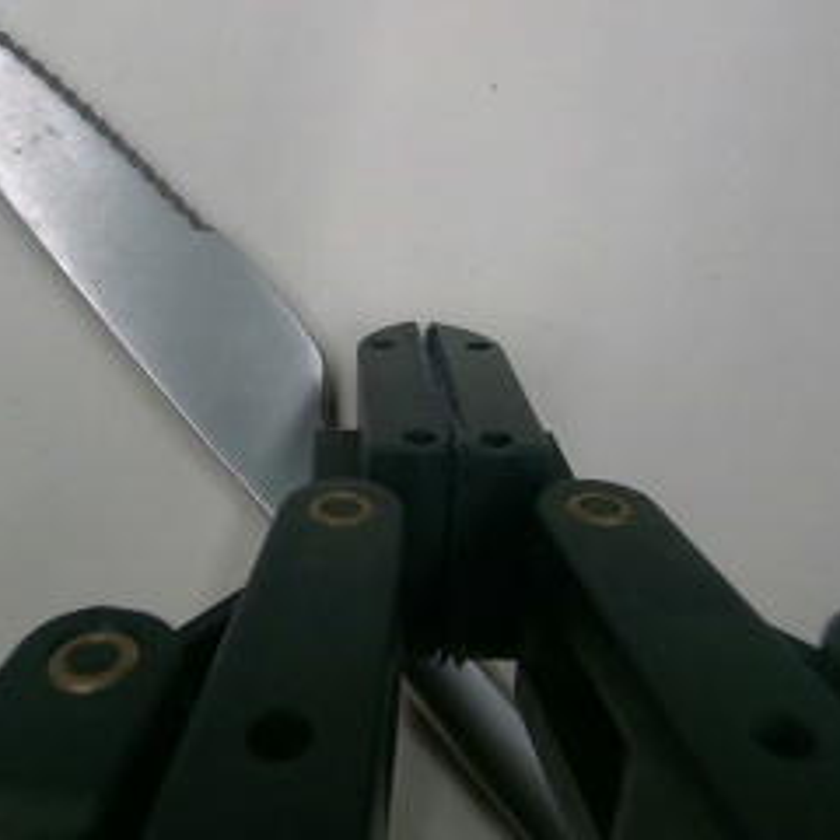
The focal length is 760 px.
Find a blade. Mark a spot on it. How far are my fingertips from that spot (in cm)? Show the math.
Where the fingertips would meet: pixel (404, 387), depth ≈ 10.8 cm
Blade: pixel (218, 341), depth ≈ 10.6 cm
Forward = object depth − fingertip depth = 10.6 − 10.8 = -0.2 cm
Right of the fingertips ≈ -2.6 cm
Down from the fingertips ≈ -0.6 cm
Total distance = √(forward² + right² + down²) = √((-0.2)² + (-2.6)² + (-0.6)²) = 2.7 cm
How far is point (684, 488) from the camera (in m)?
0.116
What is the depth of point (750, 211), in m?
0.120
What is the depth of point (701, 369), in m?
0.117
